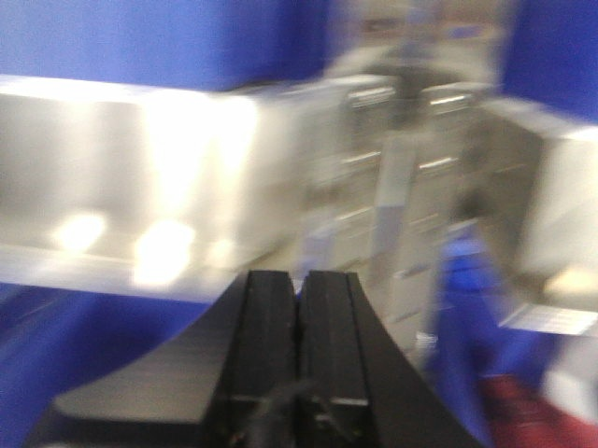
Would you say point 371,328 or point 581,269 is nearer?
point 371,328

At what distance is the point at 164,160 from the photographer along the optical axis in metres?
0.23

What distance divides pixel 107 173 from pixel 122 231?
32 millimetres

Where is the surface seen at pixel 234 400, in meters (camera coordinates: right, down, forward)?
(-0.008, 0.030, 0.070)

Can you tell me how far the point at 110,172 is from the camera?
234 millimetres

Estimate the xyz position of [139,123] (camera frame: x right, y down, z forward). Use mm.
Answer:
(-74, -40, 230)

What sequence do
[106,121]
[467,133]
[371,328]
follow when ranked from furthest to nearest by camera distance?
1. [467,133]
2. [106,121]
3. [371,328]

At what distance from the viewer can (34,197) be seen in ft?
0.79

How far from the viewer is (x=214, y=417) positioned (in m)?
0.06

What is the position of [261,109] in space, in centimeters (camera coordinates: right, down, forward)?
(-1.4, -5.0, 24.5)

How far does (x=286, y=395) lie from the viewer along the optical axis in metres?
0.07

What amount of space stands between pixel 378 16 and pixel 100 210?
198mm

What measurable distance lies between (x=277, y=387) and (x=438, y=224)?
11.58 inches

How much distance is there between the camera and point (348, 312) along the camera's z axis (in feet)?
0.31

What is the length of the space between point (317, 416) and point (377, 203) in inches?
10.60

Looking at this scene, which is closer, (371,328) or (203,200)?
(371,328)

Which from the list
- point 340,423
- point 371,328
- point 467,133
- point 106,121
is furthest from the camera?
point 467,133

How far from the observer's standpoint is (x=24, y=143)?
236 mm

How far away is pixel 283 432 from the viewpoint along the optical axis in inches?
2.76

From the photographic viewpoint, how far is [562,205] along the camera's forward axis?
249mm

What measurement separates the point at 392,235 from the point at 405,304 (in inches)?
2.76

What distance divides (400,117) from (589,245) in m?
0.13

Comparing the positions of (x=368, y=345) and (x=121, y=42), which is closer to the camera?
(x=368, y=345)
